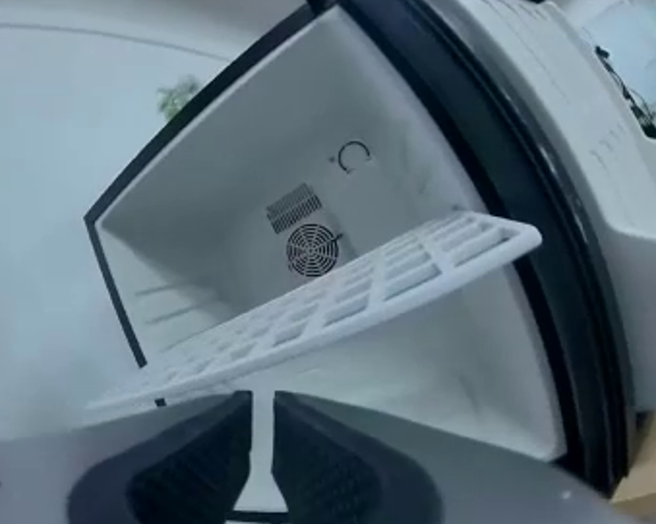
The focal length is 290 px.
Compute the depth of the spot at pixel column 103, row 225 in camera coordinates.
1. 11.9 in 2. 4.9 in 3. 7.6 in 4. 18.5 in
1

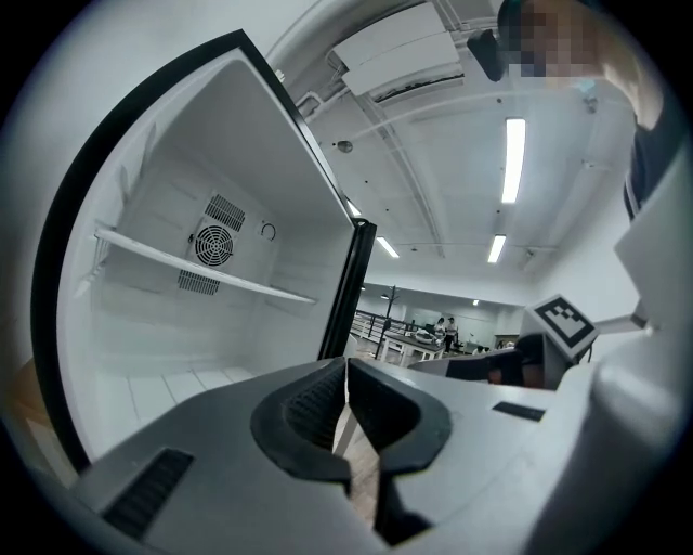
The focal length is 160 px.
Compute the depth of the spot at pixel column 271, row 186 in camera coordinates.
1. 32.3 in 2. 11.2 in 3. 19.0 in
2

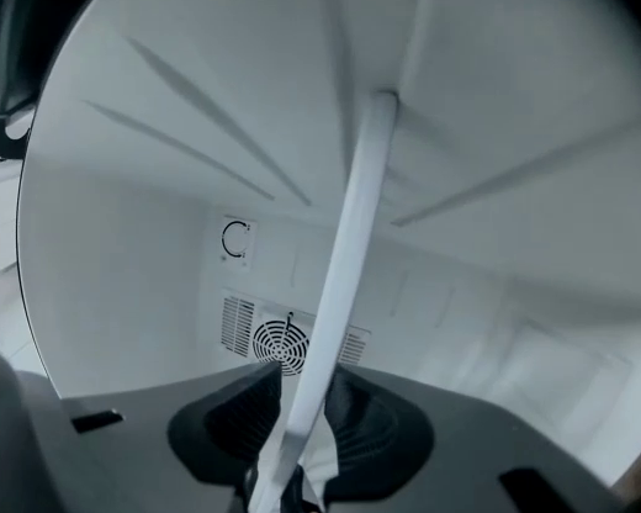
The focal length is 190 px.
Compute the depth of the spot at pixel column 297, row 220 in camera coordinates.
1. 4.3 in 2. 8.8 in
2

